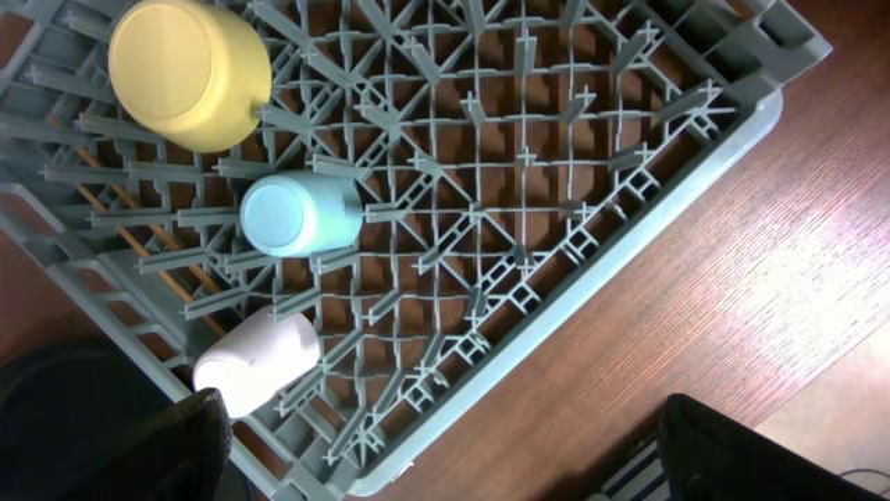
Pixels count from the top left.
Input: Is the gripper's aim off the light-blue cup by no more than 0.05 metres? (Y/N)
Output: N
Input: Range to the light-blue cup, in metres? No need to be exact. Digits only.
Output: 0.31
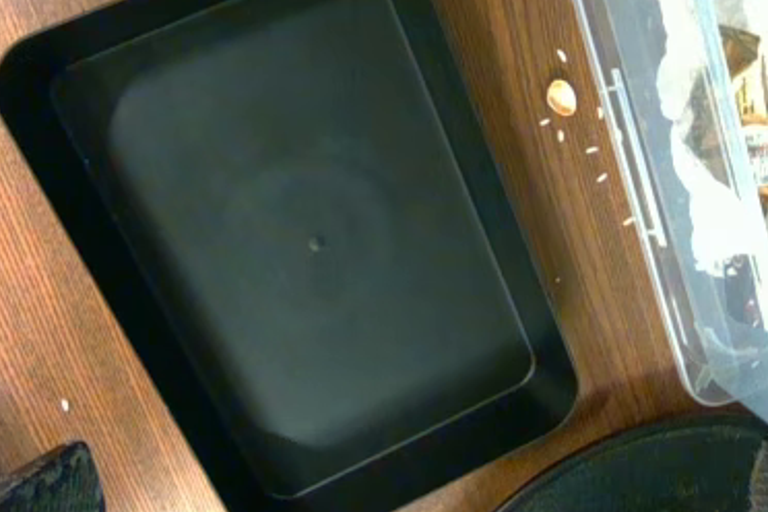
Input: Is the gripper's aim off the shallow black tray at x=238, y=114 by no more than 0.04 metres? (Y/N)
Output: N
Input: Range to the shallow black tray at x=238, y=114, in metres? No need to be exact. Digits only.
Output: 0.33
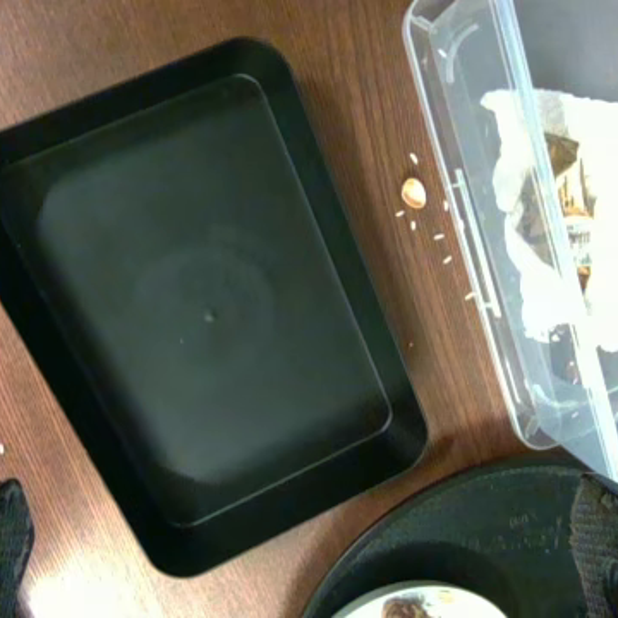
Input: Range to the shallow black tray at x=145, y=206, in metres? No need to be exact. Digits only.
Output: 0.33
